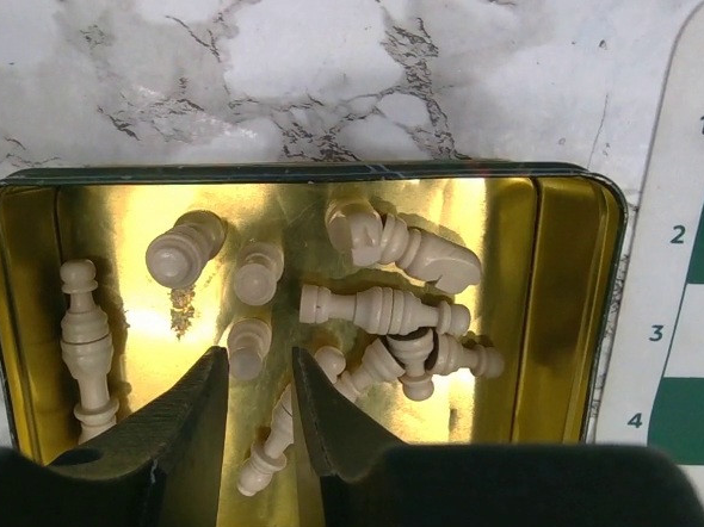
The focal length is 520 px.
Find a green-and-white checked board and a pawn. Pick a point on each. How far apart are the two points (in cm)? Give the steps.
Green-and-white checked board: pixel (695, 376), depth ≈ 19.6 cm
Pawn: pixel (183, 249), depth ≈ 13.8 cm
Offset in the image plane ≈ 18.9 cm
Depth offset = 19.6 - 13.8 = 5.8 cm
Total distance = √(offset in the image plane² + depth offset²) = √(18.9² + 5.8²) = 19.8 cm
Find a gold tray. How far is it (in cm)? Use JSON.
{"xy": [533, 215], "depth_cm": 17.8}
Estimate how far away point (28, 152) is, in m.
0.181
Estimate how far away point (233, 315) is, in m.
0.192
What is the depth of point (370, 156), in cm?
17.8
